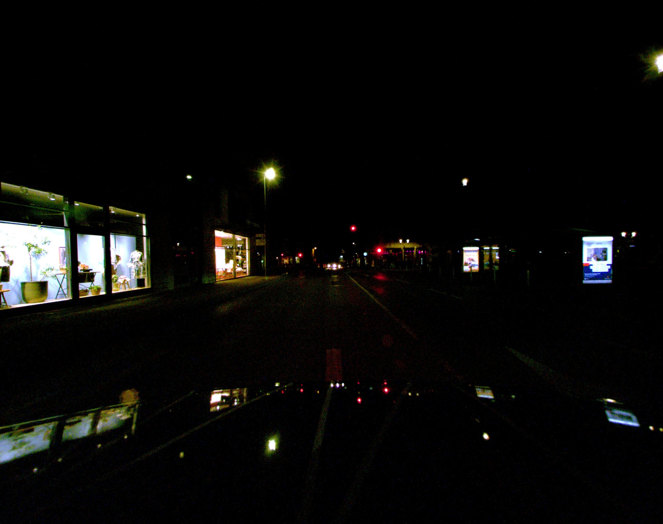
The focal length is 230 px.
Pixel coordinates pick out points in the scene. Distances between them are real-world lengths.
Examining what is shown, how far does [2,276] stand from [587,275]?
1910cm

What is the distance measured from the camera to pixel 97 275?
349 inches

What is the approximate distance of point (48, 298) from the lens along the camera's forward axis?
24.0 ft

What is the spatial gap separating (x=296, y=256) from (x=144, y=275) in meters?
43.7

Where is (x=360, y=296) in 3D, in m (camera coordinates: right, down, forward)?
(1.21, 1.42, 10.28)

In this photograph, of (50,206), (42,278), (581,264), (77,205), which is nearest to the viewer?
(42,278)

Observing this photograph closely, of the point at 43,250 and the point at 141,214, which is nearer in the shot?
the point at 43,250

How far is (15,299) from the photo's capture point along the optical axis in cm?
665

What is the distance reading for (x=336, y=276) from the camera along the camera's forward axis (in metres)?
22.1

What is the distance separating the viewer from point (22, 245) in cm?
677

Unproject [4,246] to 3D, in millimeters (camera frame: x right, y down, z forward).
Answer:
(-9076, -498, 6439)

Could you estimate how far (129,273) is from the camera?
1017 cm

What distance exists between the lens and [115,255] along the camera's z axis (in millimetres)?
9570

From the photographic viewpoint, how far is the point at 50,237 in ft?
24.4

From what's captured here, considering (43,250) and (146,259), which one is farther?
(146,259)

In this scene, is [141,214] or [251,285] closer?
[141,214]

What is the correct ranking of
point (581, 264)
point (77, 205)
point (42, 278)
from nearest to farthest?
1. point (42, 278)
2. point (77, 205)
3. point (581, 264)

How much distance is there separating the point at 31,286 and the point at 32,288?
55cm

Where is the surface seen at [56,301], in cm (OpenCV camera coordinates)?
(-894, 120, 753)

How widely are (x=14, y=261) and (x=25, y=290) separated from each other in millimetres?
956

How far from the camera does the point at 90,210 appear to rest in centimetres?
910

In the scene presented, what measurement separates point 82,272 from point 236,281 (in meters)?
9.56

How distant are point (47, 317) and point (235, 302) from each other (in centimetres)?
502
